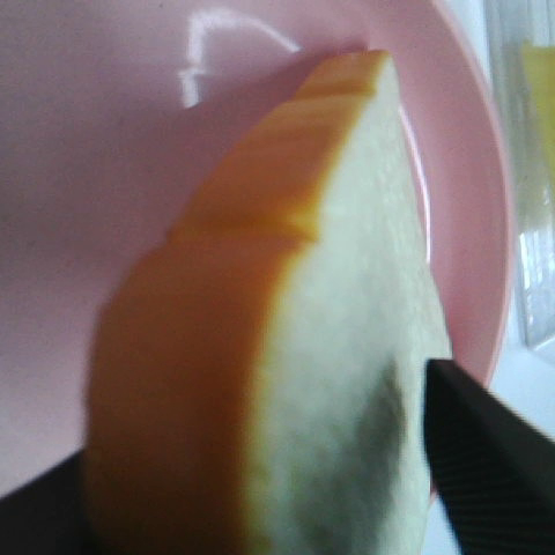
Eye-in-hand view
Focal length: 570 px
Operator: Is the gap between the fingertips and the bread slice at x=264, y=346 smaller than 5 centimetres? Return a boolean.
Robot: False
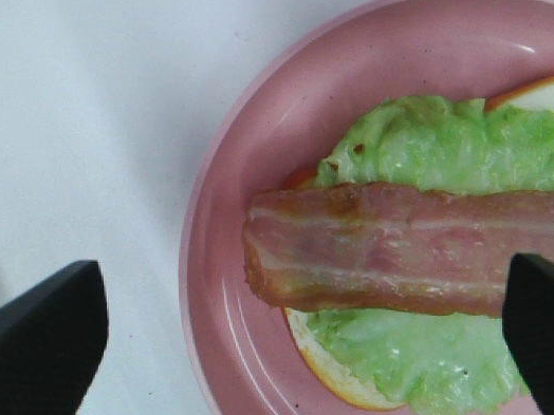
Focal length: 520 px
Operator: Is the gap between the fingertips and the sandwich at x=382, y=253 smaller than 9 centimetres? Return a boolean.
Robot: True
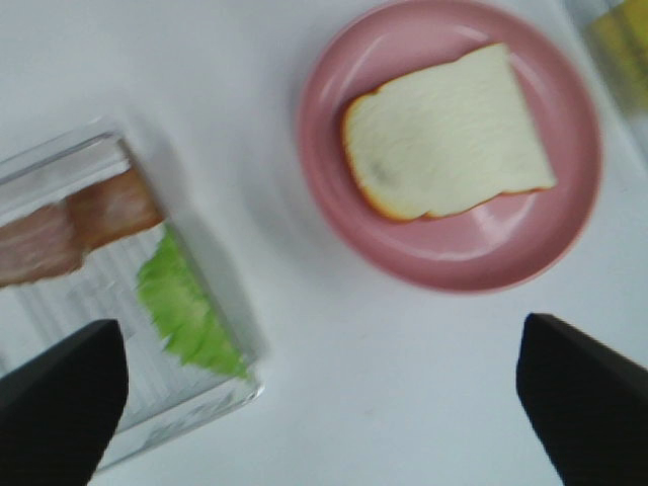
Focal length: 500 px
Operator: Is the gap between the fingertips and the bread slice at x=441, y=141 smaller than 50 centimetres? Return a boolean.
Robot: True
